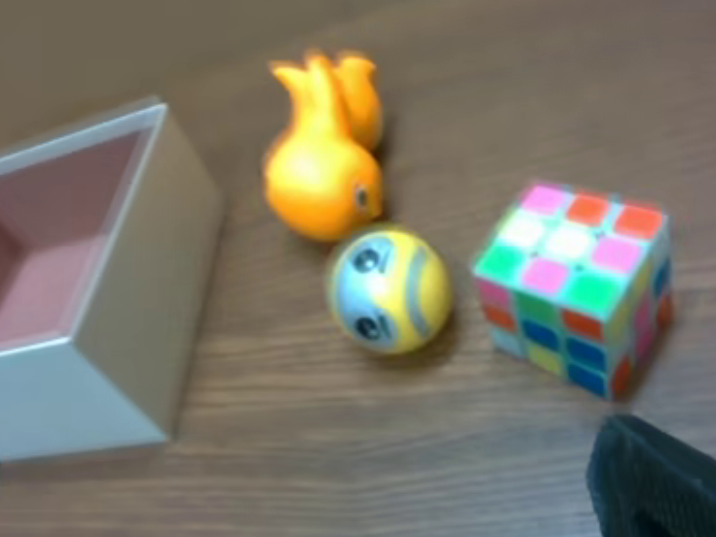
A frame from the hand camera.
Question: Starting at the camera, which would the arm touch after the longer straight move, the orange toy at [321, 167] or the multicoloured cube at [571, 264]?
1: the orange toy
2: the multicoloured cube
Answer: 1

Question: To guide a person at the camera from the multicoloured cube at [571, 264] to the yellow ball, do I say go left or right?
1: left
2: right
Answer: 1

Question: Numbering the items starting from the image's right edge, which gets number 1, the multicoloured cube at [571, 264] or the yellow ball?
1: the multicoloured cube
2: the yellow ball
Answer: 1

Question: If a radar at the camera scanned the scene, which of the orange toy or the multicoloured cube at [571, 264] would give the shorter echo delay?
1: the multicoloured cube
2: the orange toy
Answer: 1

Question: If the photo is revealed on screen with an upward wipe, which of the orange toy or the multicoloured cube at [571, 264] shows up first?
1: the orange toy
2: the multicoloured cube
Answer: 2

